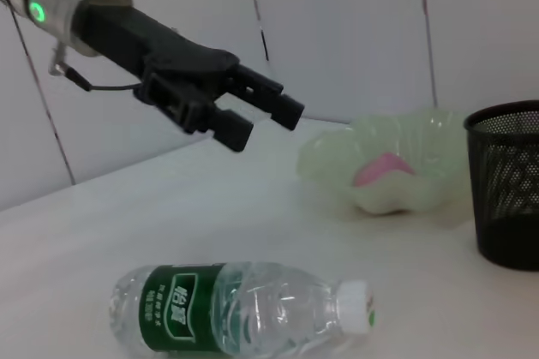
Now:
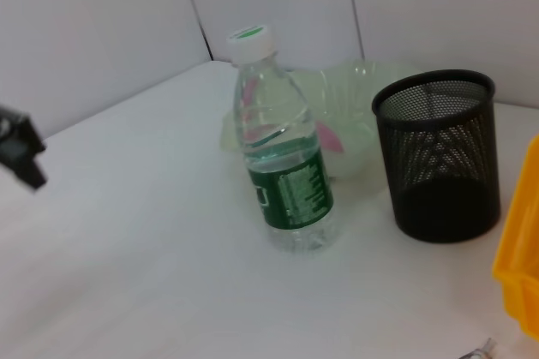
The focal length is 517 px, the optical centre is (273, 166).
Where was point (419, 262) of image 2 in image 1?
[504, 284]
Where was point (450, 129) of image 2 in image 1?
out of view
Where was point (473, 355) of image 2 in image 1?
out of view
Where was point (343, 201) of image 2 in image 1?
[418, 230]
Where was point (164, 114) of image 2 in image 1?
[234, 155]
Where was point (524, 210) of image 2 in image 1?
out of view
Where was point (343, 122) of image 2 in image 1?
[416, 166]
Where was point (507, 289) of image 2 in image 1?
out of view
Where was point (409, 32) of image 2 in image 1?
[487, 88]
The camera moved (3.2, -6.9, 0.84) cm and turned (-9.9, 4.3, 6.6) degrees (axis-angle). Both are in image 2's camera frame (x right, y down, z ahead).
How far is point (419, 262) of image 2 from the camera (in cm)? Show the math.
Same point in image 1: (504, 284)
Lens distortion: small
Corrected for the turn = (504, 284) rotated by (9.9, -4.3, -6.6) degrees = (461, 167)
Disparity in y = 167 - 262 = -95 px
Pixels from centre = 167 - 166 = 1 px
Depth = (focal length · move down - pixels from centre · move ahead) / disparity = (517 · (-6.9) - 1 · 0.84) / (-95) = (-3567.3 - 0.84) / (-95) = -3568.14 / (-95) = 37.6 cm
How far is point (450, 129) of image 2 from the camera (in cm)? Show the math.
Same point in image 1: out of view, so can't triangulate
Estimated depth ≈ 33.3 cm
